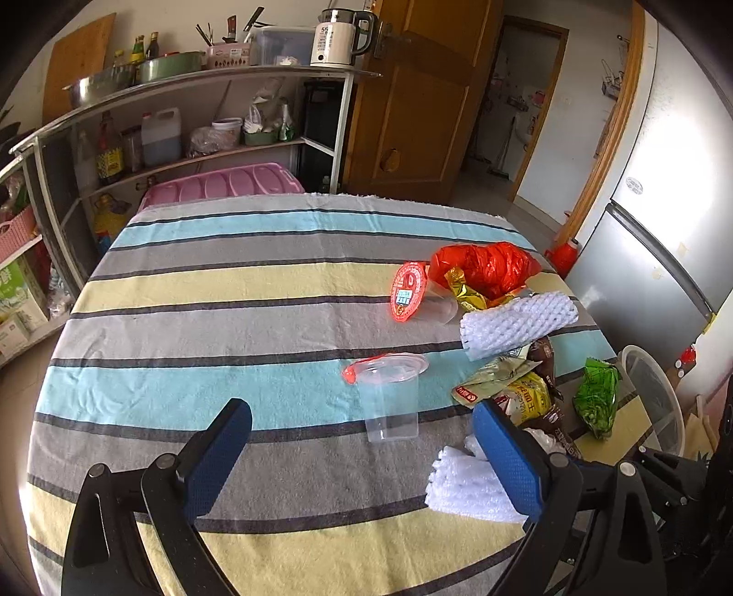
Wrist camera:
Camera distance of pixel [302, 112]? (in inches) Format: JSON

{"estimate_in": 39.1}

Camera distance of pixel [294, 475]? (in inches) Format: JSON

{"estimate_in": 5.1}

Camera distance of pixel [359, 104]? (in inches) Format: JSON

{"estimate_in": 33.9}

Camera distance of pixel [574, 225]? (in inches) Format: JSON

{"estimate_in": 39.3}

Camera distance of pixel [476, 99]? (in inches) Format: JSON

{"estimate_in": 42.8}

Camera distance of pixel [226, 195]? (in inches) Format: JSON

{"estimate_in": 27.8}

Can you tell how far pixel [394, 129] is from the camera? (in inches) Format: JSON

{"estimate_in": 40.6}

